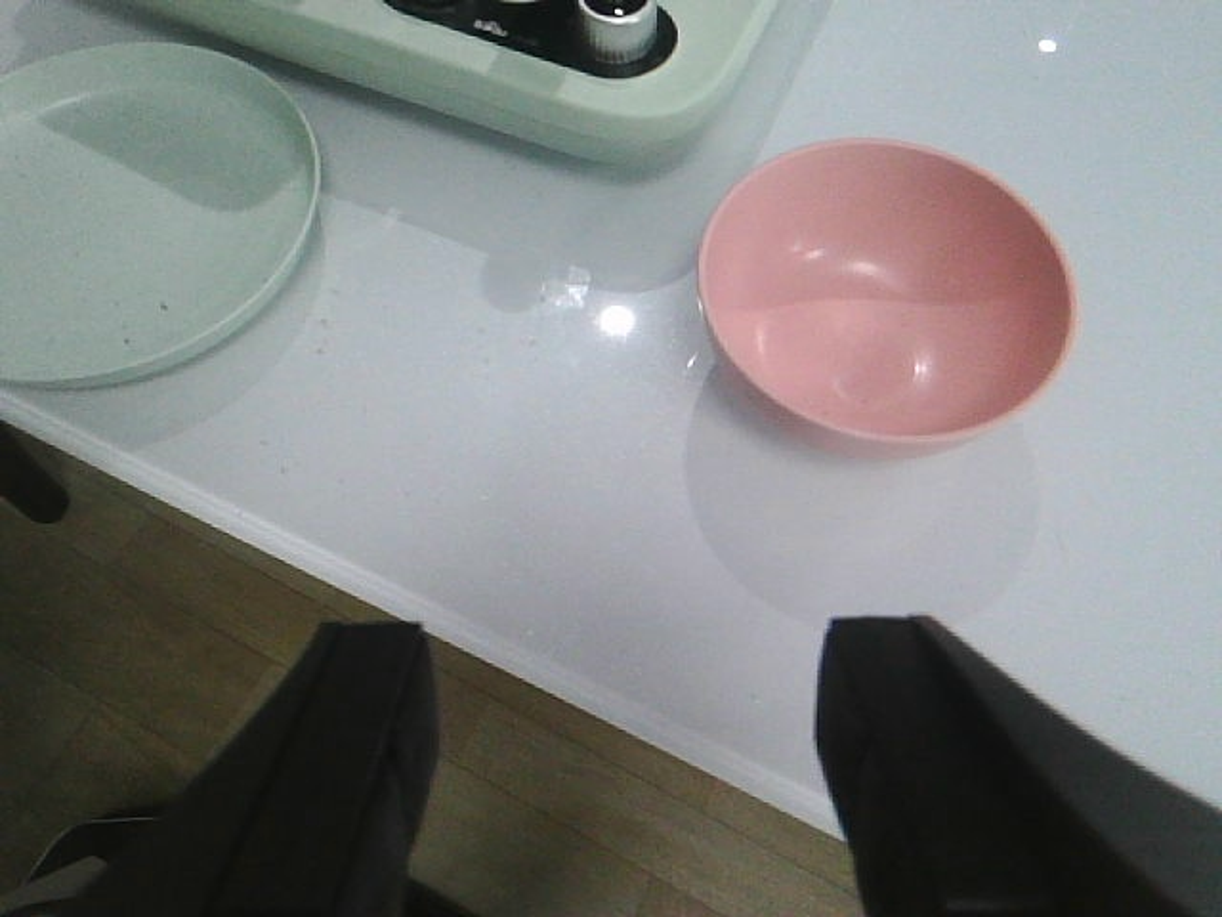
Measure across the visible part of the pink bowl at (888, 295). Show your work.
True size ≈ 12.9 cm
Edges: (739, 185), (1032, 396)
Size in the image = √((1032 − 739)² + (396 − 185)²) = 361 px
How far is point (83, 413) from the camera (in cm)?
37.6
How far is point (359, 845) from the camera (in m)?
0.08
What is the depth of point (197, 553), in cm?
118.3
